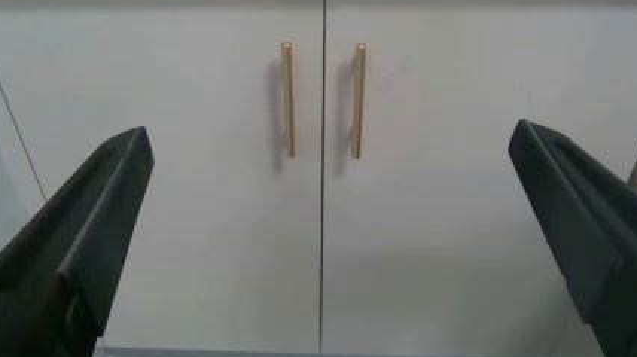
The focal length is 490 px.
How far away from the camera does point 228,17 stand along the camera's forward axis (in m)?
0.516

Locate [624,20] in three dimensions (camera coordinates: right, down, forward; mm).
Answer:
(324, -169, 518)

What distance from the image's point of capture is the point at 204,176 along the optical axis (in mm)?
648

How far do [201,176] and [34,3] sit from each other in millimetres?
280

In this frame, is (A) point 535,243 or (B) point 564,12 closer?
(B) point 564,12

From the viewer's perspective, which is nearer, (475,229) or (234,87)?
(234,87)

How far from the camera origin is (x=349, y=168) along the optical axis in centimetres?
63.9

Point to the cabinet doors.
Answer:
(322, 156)

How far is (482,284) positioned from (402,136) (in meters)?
0.315

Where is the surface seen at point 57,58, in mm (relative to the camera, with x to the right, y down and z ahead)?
(-304, -140, 545)

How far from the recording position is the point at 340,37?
0.531 m

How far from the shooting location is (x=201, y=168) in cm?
63.9

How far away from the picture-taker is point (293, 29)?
1.721 ft

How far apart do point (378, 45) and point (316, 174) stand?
0.634 ft

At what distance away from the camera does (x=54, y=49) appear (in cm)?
53.9

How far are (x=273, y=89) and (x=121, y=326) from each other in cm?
53.8

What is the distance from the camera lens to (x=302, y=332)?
33.69 inches

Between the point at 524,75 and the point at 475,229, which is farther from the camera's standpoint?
the point at 475,229
